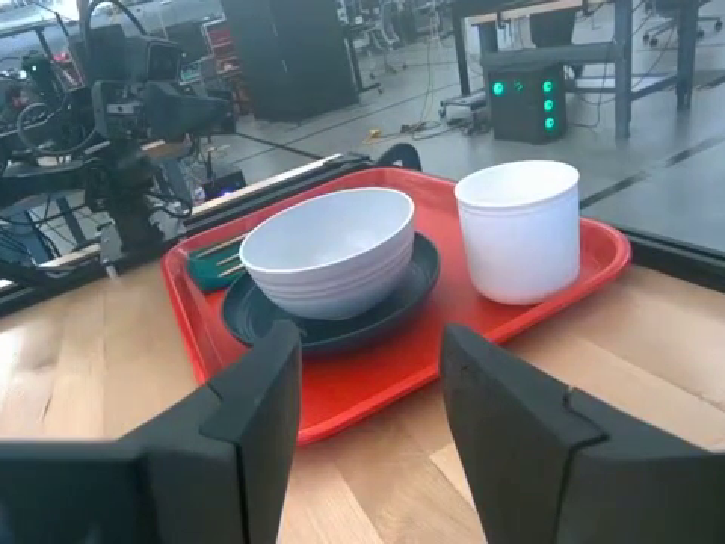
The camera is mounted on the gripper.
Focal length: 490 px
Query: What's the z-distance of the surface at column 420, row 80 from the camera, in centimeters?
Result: 474.6cm
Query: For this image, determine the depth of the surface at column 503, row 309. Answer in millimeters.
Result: 397mm
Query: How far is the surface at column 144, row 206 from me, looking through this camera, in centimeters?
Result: 67.4cm
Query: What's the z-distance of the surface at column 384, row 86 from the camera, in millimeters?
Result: 4916mm
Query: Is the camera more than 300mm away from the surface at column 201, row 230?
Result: Yes
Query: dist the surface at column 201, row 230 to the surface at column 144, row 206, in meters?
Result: 0.089m
